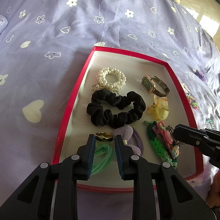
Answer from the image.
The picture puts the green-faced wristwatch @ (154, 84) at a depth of 18.4 cm.
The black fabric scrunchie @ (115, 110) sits 15.6 cm from the camera.
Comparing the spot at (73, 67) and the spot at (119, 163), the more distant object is the spot at (73, 67).
